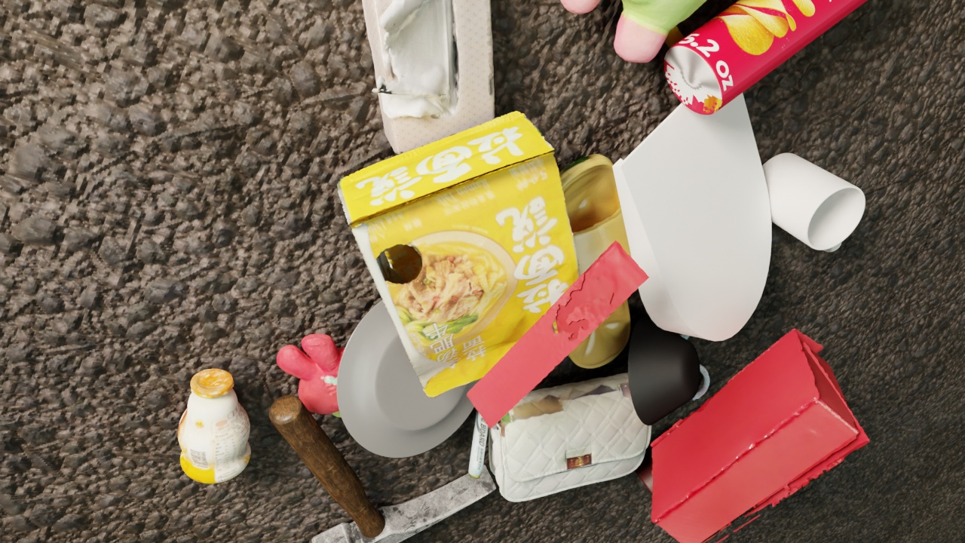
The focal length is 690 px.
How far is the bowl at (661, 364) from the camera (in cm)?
77.4
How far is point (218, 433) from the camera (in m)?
0.606
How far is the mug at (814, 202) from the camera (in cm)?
75.6
